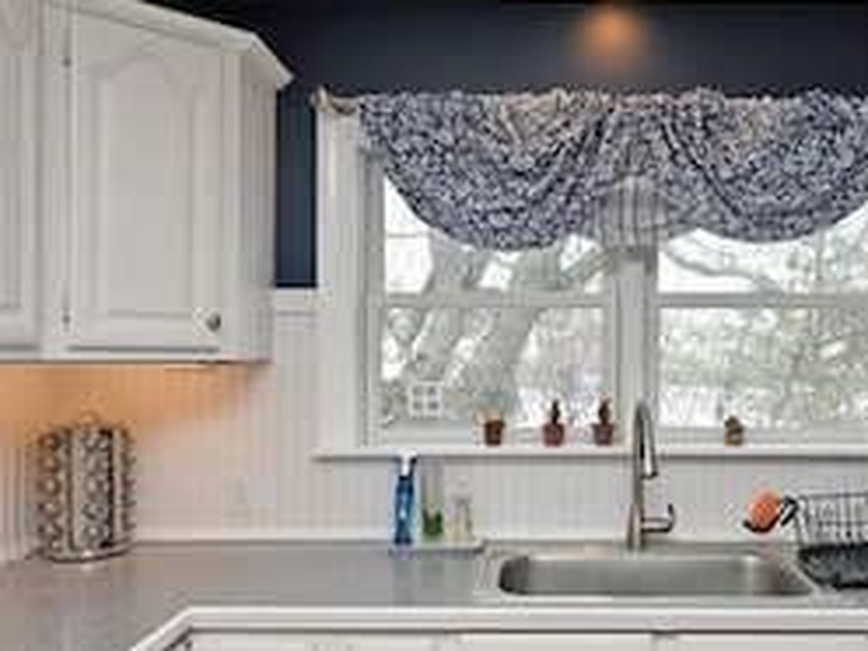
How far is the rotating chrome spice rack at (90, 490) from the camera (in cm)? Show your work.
Edges: (85, 417), (84, 563)
True size: about 35.9 cm
Apparent size = sqrt((85 - 84)^2 + (563 - 417)^2) = 146 px
Focal length: about 980 px
Distance = focal length * true size / apparent size = 980 * 35.9 / 146 = 241.0 cm
